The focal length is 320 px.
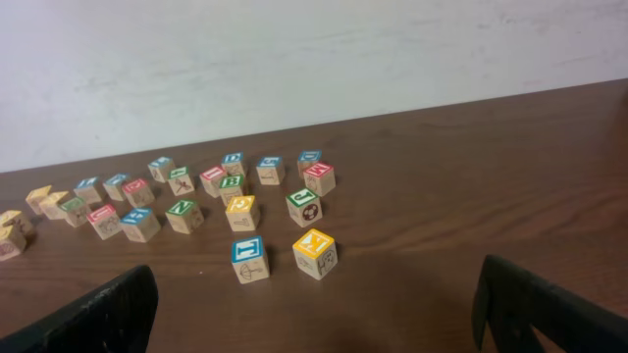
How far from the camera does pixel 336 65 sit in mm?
562

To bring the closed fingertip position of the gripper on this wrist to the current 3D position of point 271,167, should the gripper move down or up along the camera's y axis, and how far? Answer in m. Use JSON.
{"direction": "up", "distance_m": 0.045}

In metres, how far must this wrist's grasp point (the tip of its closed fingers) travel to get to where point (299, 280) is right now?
0.221

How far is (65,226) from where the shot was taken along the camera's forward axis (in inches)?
17.80

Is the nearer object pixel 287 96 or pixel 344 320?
pixel 344 320

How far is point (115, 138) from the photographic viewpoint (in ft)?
2.088

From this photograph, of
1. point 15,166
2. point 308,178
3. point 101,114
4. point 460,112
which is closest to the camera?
point 308,178

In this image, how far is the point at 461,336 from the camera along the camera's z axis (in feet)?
0.776

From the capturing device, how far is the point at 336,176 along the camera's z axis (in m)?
0.451

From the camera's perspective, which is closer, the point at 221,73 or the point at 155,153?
the point at 221,73

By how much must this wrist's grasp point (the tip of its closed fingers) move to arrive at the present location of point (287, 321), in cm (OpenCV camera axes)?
(-2.0, 9.1, 17.7)

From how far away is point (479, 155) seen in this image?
0.440 m

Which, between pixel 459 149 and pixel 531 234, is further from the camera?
pixel 459 149

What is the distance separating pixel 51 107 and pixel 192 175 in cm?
33.6

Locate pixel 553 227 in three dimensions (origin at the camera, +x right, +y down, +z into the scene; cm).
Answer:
(23.8, 5.2, 30.9)

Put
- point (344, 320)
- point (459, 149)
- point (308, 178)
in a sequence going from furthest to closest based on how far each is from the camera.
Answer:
1. point (459, 149)
2. point (308, 178)
3. point (344, 320)

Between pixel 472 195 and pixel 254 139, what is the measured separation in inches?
15.28

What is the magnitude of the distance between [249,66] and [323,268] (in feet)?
1.318

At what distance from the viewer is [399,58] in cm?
55.6

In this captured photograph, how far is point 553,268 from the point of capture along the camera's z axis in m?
0.273

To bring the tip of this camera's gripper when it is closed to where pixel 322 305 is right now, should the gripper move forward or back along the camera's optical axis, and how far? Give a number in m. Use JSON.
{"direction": "forward", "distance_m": 0.185}

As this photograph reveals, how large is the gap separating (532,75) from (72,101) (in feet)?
2.800

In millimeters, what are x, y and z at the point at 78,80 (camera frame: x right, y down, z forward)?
(-422, -171, 574)

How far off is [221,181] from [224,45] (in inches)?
10.22

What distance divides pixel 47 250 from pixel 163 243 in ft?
0.546

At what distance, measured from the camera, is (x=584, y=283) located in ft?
0.841

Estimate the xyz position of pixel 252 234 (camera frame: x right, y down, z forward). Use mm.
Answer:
(-68, 70, 373)
